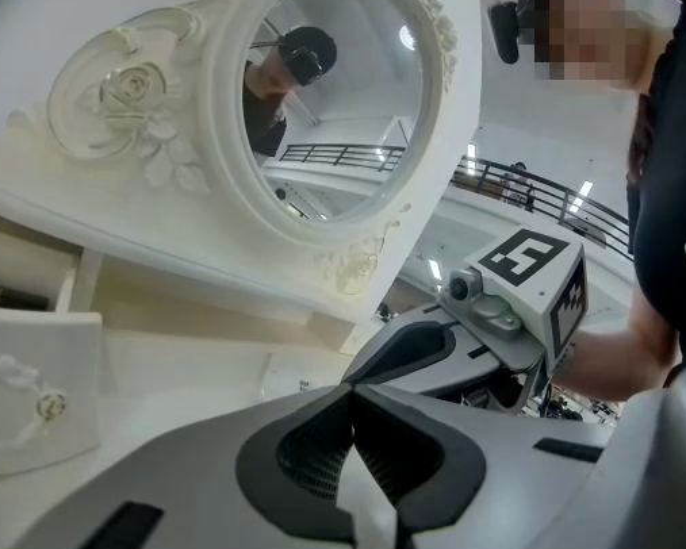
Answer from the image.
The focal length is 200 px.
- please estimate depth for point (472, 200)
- Seen from the camera, point (472, 200) lies at a depth of 255.2 cm.
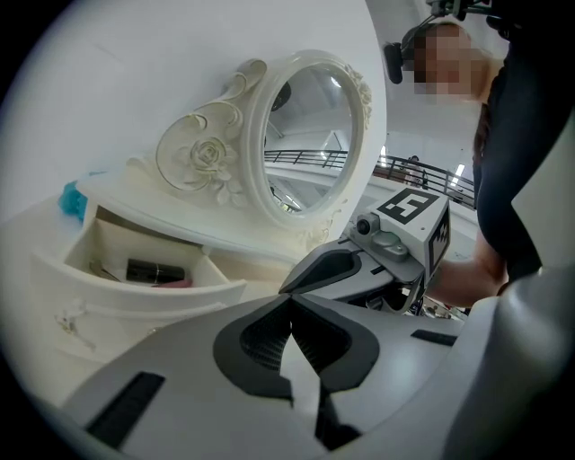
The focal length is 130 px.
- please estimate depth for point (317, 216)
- Seen from the camera, point (317, 216) lies at a depth of 52.4 cm.
